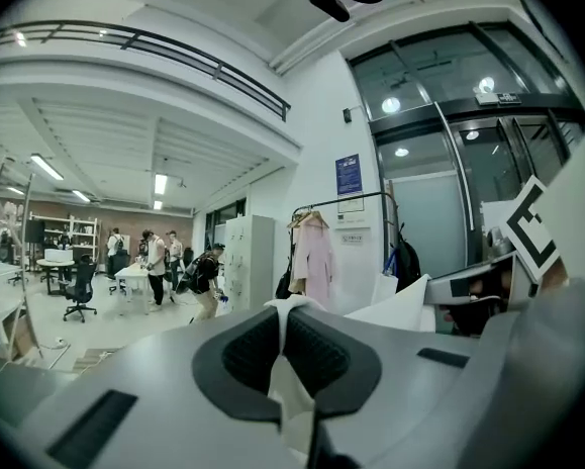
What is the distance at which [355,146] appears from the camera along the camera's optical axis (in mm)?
1652

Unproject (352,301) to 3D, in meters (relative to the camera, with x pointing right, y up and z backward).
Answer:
(0.680, -0.761, -1.617)

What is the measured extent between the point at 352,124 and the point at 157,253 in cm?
387.4

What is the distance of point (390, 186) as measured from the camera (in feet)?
4.257

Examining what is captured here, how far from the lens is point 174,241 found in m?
3.521

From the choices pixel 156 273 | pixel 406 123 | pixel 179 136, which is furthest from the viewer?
pixel 156 273

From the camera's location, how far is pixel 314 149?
2.065 meters

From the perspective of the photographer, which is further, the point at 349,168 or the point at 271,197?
the point at 271,197

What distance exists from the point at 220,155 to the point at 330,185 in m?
1.967

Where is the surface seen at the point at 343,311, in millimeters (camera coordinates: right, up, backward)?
(602, -910, -1672)

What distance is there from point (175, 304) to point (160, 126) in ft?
10.908

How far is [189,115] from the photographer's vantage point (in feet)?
3.573

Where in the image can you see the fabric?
(287,383)

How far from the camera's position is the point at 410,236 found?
61.28 inches

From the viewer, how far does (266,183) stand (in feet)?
9.108

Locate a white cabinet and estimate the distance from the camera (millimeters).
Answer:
(251, 258), 2152 millimeters

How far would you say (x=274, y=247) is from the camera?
2.484 meters

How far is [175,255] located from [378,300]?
4.574 metres

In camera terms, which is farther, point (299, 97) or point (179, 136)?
point (299, 97)
